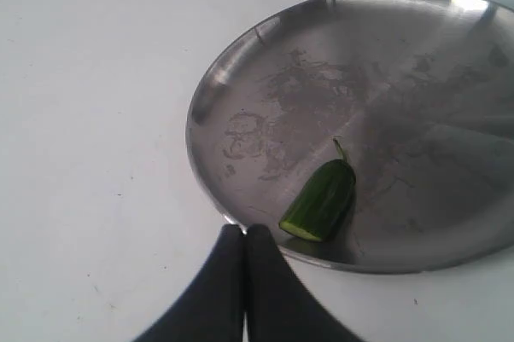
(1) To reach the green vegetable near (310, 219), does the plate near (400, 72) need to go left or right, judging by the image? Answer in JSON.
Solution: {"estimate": "left"}
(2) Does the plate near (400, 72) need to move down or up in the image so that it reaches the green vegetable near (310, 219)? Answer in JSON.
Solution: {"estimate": "down"}
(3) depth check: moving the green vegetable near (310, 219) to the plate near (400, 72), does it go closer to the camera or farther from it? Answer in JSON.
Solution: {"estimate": "farther"}
